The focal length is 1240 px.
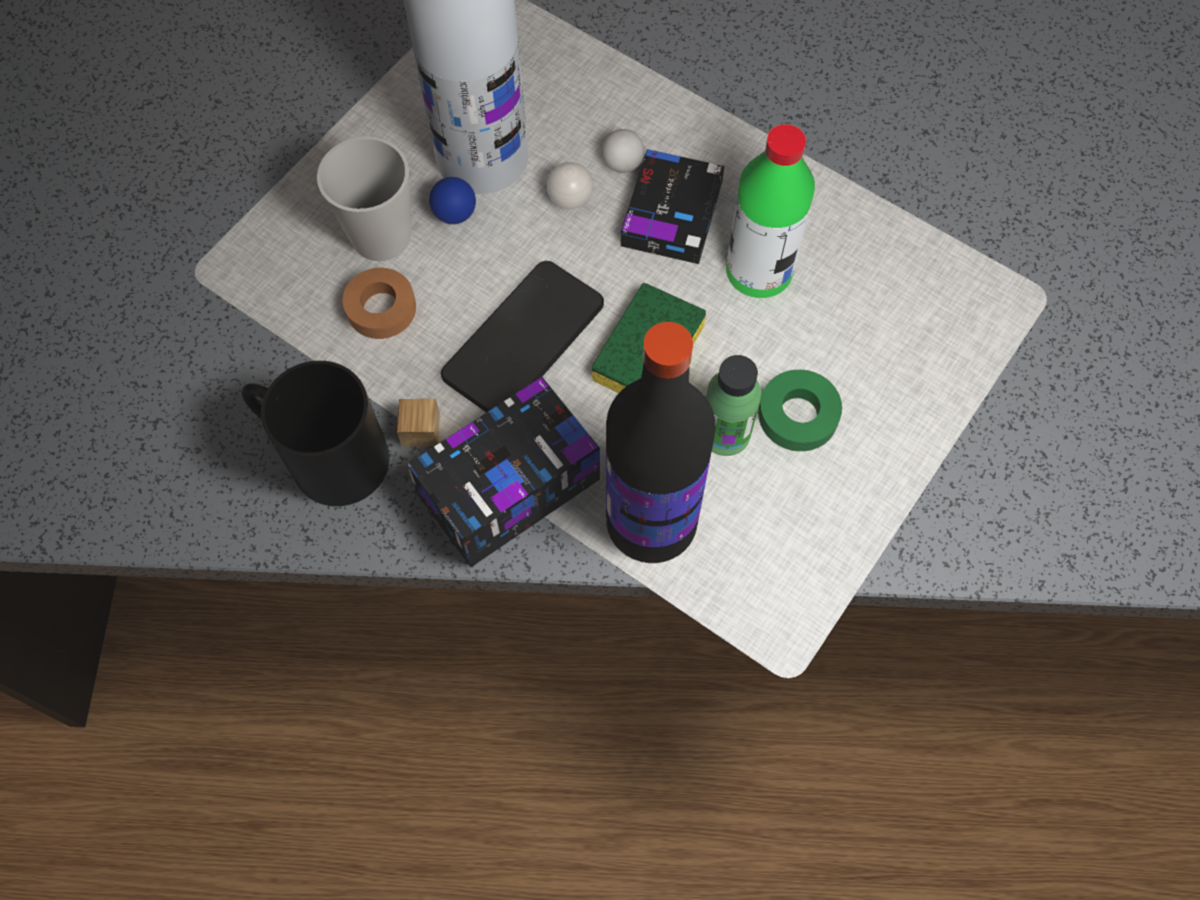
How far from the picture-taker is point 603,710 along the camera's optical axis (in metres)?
1.628

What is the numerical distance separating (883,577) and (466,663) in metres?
0.789

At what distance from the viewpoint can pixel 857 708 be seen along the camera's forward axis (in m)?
1.628

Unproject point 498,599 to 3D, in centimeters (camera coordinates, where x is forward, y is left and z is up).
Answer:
(169.1, 13.9, -20.4)

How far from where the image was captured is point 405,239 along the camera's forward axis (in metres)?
1.121

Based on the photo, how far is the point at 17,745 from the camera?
1613mm

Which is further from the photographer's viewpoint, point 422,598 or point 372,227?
point 422,598

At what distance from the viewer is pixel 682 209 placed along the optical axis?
1120mm

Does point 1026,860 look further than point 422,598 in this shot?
No

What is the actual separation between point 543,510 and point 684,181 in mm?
342

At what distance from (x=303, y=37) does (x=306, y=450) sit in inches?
18.00

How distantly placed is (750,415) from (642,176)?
0.280 m

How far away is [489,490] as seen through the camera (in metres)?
0.965

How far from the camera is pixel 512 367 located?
1.075 metres

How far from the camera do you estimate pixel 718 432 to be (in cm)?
101.1

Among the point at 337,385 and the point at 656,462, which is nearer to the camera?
the point at 656,462

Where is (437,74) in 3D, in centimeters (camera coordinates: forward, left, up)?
(101.8, 13.4, 30.9)
